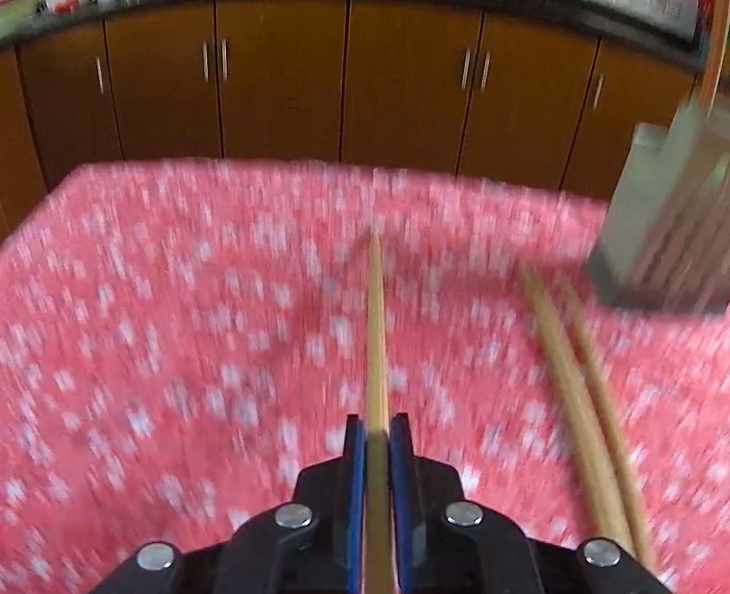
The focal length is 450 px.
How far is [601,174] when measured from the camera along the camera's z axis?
4.506 ft

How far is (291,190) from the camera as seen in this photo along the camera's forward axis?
33.5 cm

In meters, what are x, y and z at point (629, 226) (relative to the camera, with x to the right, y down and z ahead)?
(0.162, -0.045, 0.238)

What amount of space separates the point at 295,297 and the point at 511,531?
0.195 metres

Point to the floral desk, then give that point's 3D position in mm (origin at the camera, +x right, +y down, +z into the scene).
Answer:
(88,398), at (-135, 48, 184)

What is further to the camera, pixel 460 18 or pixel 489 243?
pixel 460 18

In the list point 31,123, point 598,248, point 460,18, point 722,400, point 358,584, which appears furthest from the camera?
point 31,123

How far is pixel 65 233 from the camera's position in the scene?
28.4cm

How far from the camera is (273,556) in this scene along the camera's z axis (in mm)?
64

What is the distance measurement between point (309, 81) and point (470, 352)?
1.196 m

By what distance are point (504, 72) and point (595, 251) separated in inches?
44.08

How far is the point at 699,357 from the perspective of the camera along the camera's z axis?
23.3 centimetres

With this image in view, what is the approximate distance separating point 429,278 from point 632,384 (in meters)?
0.136

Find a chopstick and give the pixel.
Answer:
[377,347]

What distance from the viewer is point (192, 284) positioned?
25.0 centimetres

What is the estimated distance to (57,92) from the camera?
1132mm

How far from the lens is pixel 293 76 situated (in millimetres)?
1186

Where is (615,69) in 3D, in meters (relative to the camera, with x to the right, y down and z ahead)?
(0.780, -0.730, 1.116)

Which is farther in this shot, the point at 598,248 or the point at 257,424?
the point at 598,248
